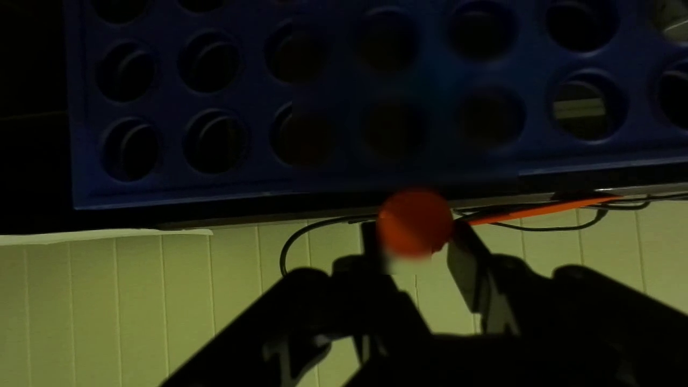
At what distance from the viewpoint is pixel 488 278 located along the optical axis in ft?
0.41

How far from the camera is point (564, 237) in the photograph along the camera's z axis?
1.883 ft

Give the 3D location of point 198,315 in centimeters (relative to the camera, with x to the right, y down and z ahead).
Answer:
(-24.1, 19.4, 64.4)

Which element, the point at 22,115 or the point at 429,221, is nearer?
the point at 429,221

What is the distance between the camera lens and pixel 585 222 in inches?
22.33

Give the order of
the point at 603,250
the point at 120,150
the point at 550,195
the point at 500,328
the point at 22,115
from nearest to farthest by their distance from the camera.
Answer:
the point at 500,328 → the point at 120,150 → the point at 550,195 → the point at 22,115 → the point at 603,250

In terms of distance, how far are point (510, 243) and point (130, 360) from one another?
2.100 ft

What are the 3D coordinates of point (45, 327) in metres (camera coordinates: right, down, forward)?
(-0.516, 0.225, 0.678)

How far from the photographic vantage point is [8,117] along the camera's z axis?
1.274ft

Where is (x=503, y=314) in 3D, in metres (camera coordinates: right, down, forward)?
(0.042, 0.032, 0.105)

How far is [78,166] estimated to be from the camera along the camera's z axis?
156mm

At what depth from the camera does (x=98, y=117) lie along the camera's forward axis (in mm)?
156

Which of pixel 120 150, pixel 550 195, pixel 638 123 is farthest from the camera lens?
pixel 550 195

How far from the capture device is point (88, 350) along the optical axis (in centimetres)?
66.7

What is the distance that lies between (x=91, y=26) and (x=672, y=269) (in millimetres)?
711

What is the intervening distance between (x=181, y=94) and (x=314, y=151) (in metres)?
0.06

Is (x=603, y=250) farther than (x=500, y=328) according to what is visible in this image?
Yes

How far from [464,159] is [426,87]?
0.03m

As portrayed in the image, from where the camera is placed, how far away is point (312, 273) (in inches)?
4.69

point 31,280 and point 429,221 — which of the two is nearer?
point 429,221

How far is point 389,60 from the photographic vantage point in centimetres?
15.1

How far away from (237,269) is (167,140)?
0.52 meters

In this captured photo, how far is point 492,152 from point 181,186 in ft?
0.38
